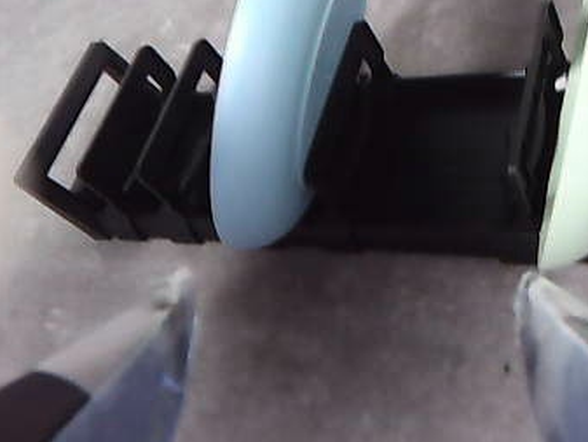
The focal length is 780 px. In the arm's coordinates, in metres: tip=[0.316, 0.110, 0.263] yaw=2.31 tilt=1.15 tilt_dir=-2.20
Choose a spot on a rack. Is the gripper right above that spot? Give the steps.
Rack: pixel (431, 156)
Where the gripper would land: below the picture
Error right in the picture ≈ -0.051 m
Error up in the picture ≈ 0.236 m
Picture right, in the arm's axes = (cos(yaw), sin(yaw)) = (cos(2.31), sin(2.31)) = (-0.674, 0.739)
Picture up, in the arm's axes = (-sin(yaw), cos(yaw)) = (-0.739, -0.674)
Move = error right × picture right + error up × picture up = -0.051 × (-0.674, 0.739) + 0.236 × (-0.739, -0.674) = (-0.140, -0.197) m
Target = tip + move = (0.316, 0.110) + (-0.140, -0.197) = (0.176, -0.087) m
Distance to move = √((-0.140)² + (-0.197)²) = 0.242 m
Lined up (within 0.02 m)? 0.242 ≥ 0.02, so no
